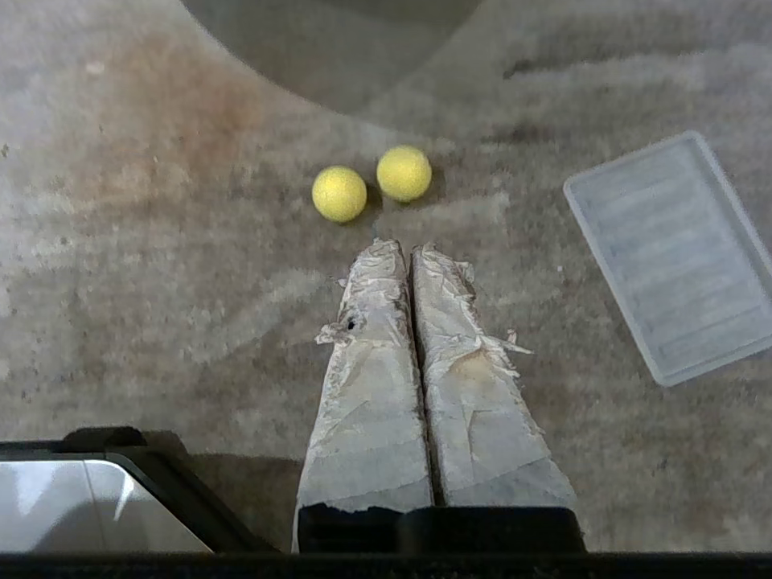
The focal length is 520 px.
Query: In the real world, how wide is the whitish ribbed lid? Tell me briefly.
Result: The estimated width of the whitish ribbed lid is 18.7 centimetres.
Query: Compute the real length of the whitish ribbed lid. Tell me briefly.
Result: In real life, the whitish ribbed lid is about 27.6 centimetres long.
